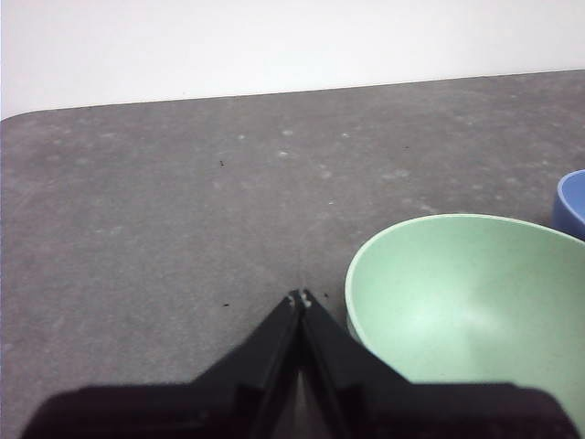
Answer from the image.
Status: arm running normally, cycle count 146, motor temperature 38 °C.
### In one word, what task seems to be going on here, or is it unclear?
Unclear

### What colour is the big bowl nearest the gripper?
The bowl nearest the gripper is pale green.

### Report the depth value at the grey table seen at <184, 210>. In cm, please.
42.3

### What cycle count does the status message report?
The reported cycle count is 146.

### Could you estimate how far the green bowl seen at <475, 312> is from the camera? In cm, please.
26.8

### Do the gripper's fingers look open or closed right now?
Closed, or nearly so

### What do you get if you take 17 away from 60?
Forty-three

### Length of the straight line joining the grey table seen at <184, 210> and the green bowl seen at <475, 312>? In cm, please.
28.7

